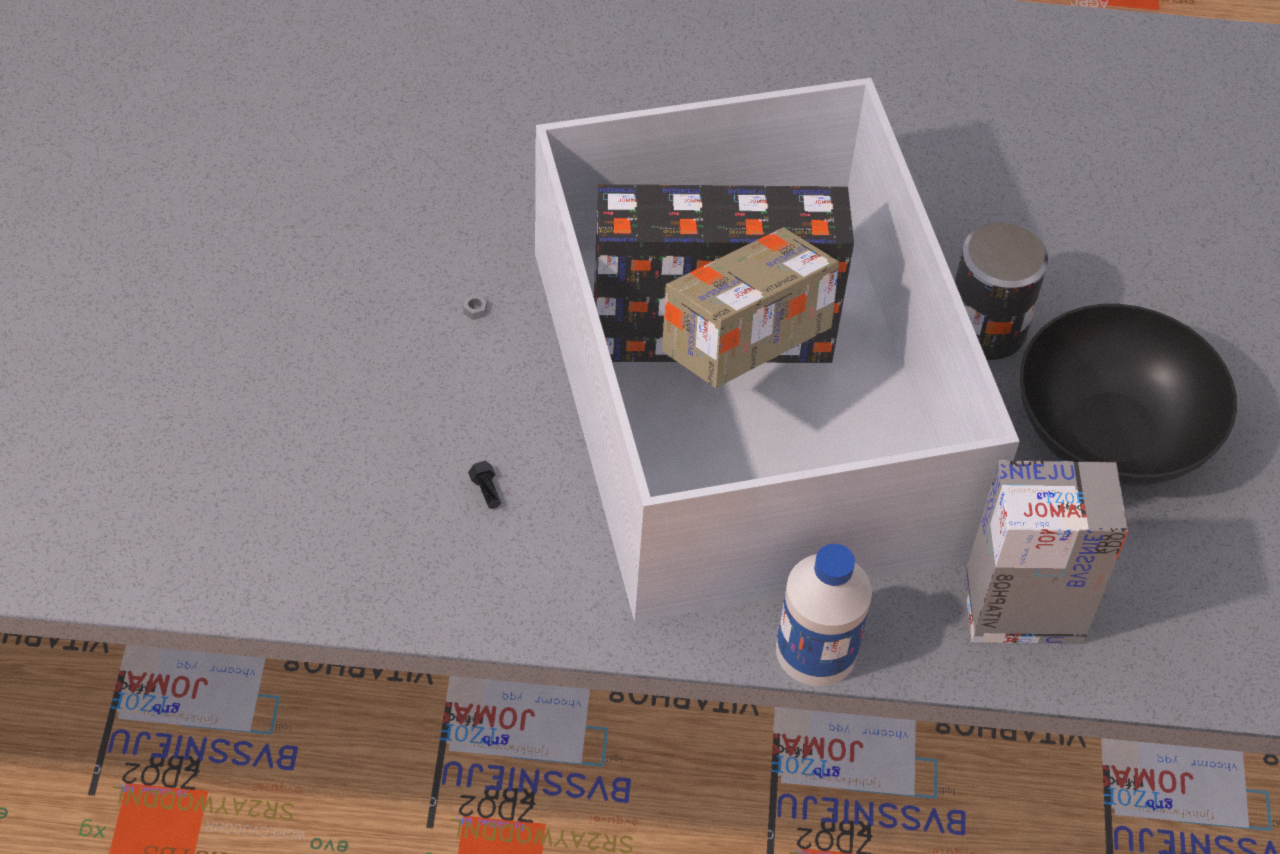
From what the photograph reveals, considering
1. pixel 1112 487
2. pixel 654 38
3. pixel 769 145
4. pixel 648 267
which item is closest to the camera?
pixel 1112 487

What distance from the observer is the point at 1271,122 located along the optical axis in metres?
2.176

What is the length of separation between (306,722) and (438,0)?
0.827 metres

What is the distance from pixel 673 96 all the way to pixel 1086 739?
0.907 m

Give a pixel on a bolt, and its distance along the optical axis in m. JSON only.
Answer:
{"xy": [485, 482], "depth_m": 1.869}

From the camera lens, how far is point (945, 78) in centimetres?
219.2

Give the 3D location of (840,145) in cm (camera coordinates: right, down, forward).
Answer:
(18.1, -25.4, 200.3)

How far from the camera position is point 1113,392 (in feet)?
6.451

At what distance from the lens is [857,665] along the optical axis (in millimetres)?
1797

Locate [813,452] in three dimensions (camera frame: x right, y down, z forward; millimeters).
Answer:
(150, 22, 1916)

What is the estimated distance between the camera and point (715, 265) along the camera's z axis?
1.798m

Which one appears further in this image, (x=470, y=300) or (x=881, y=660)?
(x=470, y=300)

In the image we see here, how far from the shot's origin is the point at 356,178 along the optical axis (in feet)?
6.832

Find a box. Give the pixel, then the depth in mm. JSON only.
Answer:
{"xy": [1044, 551], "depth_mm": 1703}

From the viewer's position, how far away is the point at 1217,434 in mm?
1899

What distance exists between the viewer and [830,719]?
2.533 metres

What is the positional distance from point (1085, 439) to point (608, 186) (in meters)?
0.471

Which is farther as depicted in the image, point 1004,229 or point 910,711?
point 1004,229

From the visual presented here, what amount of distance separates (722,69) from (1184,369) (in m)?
0.551
